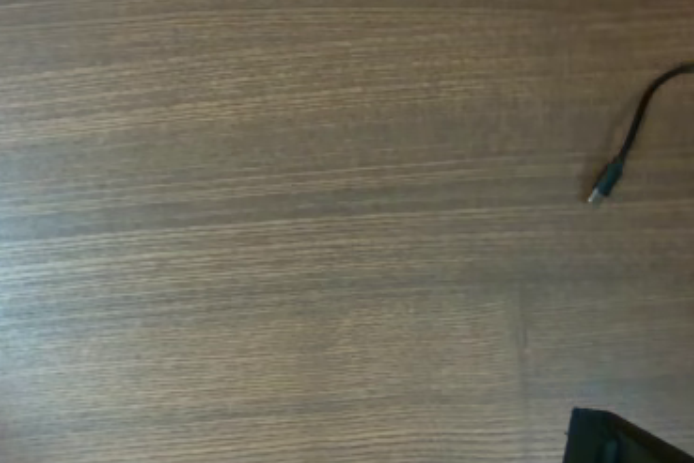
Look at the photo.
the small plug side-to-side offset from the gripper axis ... 0.171 m to the right
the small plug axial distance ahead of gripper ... 0.230 m
